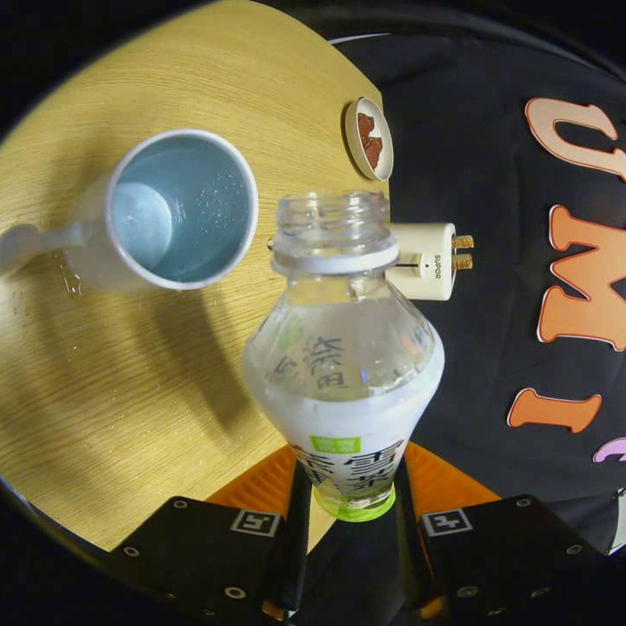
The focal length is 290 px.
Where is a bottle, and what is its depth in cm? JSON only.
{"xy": [343, 359], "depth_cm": 6.6}
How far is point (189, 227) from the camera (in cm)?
15.4
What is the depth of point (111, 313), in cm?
13.6
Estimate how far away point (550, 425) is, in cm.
60.8
